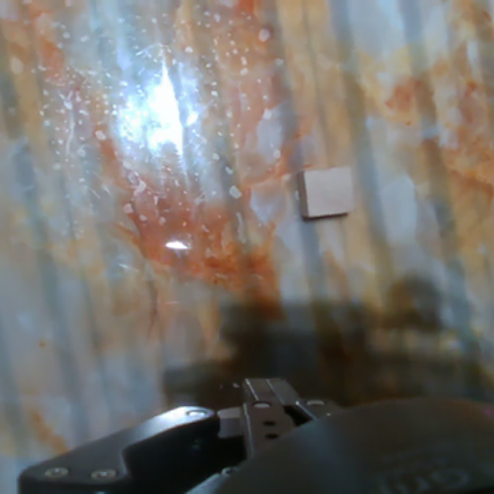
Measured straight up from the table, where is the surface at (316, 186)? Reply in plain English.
Its height is 2.8 cm.

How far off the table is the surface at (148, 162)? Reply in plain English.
Its height is 0.0 cm.

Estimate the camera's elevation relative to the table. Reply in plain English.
It's 42.6 cm up.

